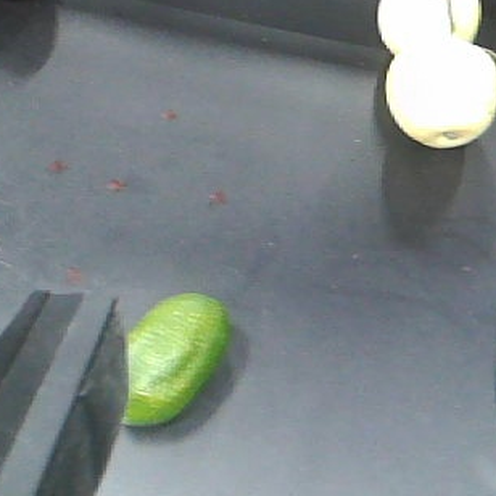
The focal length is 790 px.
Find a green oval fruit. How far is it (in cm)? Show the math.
Position in the image: (176, 358)
Edges: (174, 418), (181, 293)
Apparent size = sqrt((181 - 174)**2 + (418 - 293)**2) = 125 px
Actual size ~ 6.8 cm
Depth = focal length * actual size / apparent size = 790 * 6.8 / 125 = 43.0 cm
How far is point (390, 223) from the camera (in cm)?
56.4
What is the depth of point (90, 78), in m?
0.661
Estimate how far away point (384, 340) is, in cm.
49.9
